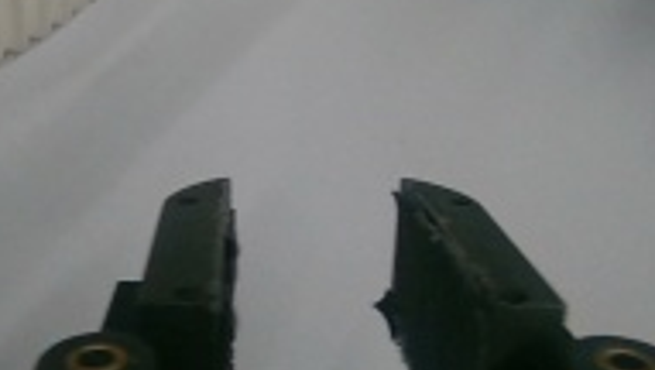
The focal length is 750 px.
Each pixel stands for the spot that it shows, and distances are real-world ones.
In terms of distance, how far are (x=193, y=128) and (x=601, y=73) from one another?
135 mm

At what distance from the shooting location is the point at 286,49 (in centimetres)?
22.1

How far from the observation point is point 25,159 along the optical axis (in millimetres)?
178

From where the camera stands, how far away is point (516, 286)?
7.9 cm

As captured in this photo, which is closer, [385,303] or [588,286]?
[385,303]

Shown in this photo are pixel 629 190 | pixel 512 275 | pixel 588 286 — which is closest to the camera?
pixel 512 275

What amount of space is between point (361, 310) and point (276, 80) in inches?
2.87

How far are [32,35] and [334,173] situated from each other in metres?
0.09

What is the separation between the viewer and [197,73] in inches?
8.15

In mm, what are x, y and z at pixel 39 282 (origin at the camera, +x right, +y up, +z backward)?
(-65, -22, -160)

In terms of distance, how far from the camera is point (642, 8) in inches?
10.81

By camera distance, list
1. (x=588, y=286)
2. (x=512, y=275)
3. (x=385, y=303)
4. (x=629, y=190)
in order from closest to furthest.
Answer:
(x=512, y=275) < (x=385, y=303) < (x=588, y=286) < (x=629, y=190)

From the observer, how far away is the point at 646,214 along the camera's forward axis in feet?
0.71

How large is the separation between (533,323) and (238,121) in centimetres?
13.6

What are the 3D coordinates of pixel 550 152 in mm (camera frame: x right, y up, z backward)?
(63, 9, -222)

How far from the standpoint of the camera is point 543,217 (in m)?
0.21

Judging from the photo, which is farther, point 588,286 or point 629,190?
point 629,190

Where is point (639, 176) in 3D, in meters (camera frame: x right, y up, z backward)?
(0.089, 0.002, -0.226)

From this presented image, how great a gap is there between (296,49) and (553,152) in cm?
8.0

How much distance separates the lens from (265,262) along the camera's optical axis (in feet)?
0.58

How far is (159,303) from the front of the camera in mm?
75

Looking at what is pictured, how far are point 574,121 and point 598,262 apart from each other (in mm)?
49
